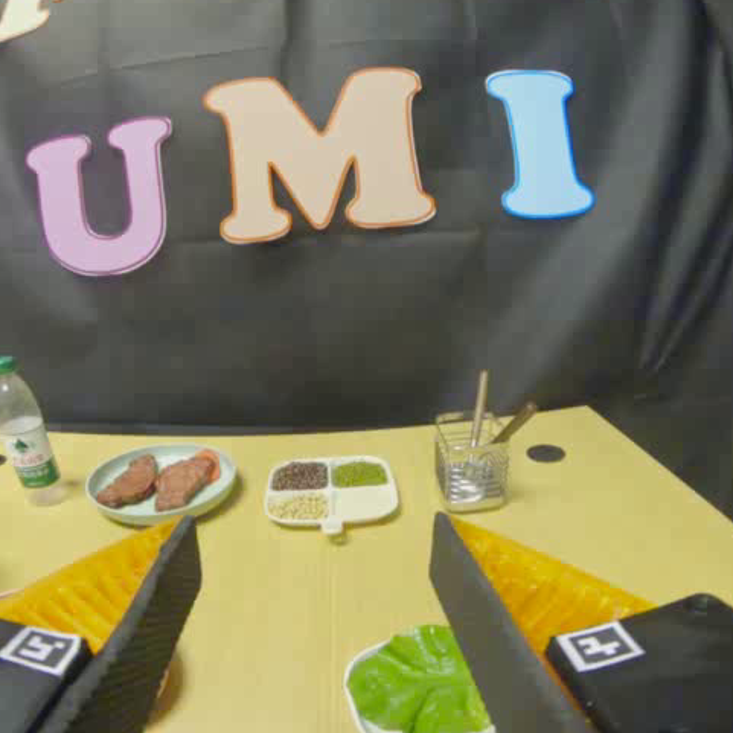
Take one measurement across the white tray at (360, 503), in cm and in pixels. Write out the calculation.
Real size ≈ 16.6 cm
Edges: (263, 497), (396, 493)
Apparent size = √((396 − 263)² + (497 − 493)²) = 133 px
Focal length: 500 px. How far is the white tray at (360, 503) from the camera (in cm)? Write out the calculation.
Distance = focal length × real size ÷ apparent size = 500 × 16.6 ÷ 133 = 62.4 cm
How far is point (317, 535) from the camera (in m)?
0.53
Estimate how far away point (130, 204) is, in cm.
83.5
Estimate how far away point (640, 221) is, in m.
0.77
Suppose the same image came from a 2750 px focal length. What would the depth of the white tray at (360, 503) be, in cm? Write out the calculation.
Distance = focal length × real size ÷ apparent size = 2750 × 16.6 ÷ 133 = 343.2 cm
